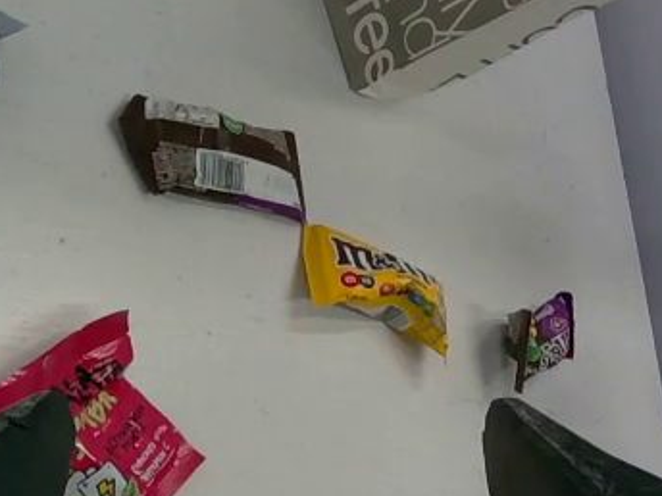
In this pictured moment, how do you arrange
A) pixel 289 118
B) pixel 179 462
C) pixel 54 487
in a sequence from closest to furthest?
pixel 54 487 < pixel 179 462 < pixel 289 118

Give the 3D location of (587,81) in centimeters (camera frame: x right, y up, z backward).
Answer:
(27.8, 17.8, -85.0)

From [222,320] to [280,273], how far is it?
0.056m

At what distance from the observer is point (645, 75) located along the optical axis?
916 millimetres

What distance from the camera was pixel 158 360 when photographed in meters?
0.390

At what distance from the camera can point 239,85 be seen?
19.02 inches

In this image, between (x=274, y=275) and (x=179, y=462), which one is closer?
(x=179, y=462)

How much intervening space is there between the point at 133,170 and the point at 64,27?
0.082 metres

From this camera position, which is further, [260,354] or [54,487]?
[260,354]

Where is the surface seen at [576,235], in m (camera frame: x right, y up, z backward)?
(0.238, 0.011, -0.748)

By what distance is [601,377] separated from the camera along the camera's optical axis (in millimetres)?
715

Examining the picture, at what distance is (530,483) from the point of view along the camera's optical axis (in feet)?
0.384

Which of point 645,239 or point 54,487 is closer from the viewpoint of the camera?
point 54,487

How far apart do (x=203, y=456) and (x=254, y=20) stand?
287 millimetres

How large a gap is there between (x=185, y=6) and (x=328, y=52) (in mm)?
119

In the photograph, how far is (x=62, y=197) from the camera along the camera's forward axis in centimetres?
37.7

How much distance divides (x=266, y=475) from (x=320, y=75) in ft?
0.913

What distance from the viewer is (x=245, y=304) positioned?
440mm

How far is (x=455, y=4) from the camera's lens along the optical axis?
0.488 meters

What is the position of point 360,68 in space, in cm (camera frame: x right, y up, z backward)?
(2.1, 12.6, -55.3)

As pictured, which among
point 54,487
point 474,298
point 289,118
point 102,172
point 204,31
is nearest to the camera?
point 54,487

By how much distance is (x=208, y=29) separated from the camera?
1.567 feet

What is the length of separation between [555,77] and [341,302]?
1.477ft
